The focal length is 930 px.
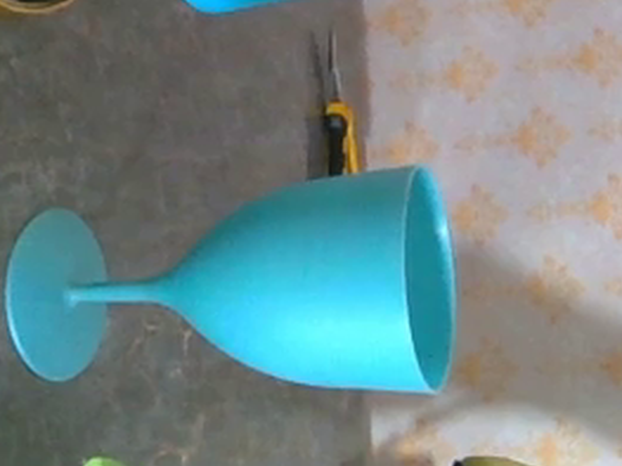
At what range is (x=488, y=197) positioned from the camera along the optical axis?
2.934 feet

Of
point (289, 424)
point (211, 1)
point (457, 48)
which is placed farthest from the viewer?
point (457, 48)

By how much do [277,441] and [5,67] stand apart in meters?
0.349

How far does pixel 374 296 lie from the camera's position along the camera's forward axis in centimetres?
32.0

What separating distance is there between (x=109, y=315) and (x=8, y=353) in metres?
0.079

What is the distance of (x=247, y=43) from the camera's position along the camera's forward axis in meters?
0.634

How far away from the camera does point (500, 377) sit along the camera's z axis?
2.828 ft

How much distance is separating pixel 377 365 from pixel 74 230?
0.163 meters

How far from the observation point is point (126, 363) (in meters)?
0.460

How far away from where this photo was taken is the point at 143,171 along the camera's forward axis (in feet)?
1.593

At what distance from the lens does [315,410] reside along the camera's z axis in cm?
71.2

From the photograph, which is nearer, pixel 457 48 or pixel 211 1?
pixel 211 1

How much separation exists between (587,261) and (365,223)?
57.5 cm

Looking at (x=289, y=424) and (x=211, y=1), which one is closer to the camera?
(x=211, y=1)

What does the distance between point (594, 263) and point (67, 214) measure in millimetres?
568

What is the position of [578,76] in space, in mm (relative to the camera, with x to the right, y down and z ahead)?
(253, -149, 887)

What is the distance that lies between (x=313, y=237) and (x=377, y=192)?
2.8 cm

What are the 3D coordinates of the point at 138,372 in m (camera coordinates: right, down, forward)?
(-0.087, 0.070, 0.469)

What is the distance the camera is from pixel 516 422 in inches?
33.51

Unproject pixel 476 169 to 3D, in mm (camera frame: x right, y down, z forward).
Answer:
(158, -62, 904)

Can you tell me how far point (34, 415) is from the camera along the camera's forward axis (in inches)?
15.30

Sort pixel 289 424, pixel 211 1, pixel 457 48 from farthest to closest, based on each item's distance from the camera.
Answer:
pixel 457 48, pixel 289 424, pixel 211 1
